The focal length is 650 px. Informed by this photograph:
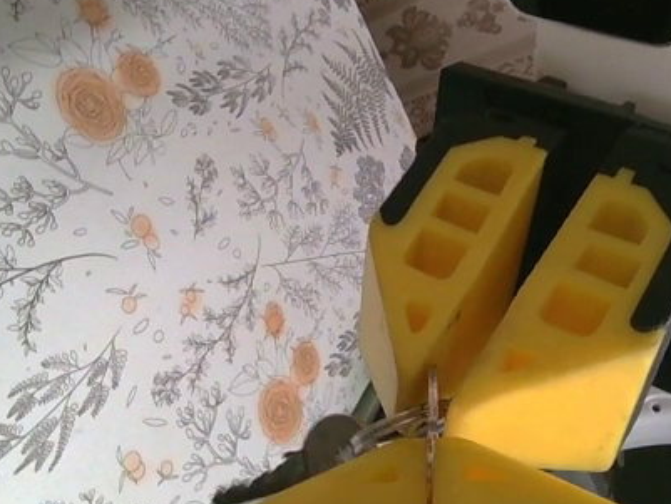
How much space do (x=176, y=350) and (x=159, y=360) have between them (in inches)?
0.48

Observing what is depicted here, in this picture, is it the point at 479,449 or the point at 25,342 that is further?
the point at 25,342

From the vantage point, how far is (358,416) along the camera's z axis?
0.466 metres

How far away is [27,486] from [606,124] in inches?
10.15

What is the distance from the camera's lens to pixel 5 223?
0.294 meters

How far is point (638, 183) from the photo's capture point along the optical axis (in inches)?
4.98

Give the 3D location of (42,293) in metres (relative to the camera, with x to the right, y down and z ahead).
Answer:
(-0.126, 0.018, 0.300)

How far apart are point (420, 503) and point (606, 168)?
0.088 m

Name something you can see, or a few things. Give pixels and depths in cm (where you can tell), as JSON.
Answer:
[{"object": "table", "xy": [25, 213], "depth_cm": 30.1}, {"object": "thin bright wire ring", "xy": [430, 404]}, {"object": "small greyish metal key", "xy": [320, 444]}]

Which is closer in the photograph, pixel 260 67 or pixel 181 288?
pixel 181 288

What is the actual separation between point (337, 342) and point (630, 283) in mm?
363

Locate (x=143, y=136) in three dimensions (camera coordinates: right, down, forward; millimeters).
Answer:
(-103, -63, 365)

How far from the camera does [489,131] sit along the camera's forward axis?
145mm

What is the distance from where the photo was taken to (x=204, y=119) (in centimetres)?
40.7

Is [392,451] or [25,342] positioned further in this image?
[25,342]

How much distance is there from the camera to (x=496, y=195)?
5.41 inches

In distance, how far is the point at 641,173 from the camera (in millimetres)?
128

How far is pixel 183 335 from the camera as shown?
0.357m
